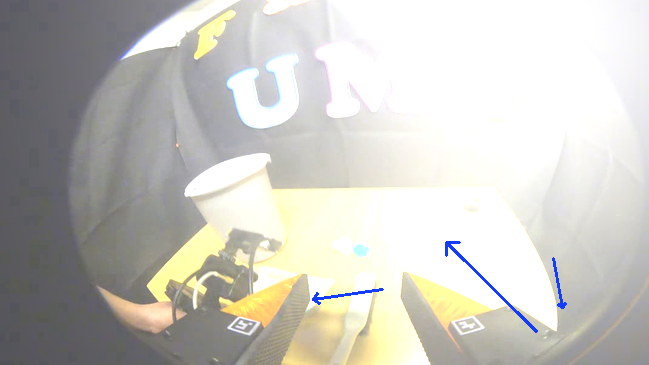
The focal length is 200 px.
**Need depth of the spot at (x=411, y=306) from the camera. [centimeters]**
9.6 cm

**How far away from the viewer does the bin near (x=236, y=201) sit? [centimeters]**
35.8 cm

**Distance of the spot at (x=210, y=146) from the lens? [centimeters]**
82.0 cm

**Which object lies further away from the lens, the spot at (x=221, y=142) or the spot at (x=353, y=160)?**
the spot at (x=221, y=142)

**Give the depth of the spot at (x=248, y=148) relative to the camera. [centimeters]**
75.2 cm

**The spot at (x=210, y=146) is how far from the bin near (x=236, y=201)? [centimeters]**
64.9 cm

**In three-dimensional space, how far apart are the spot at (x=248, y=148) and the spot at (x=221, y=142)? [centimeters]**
17.0 cm

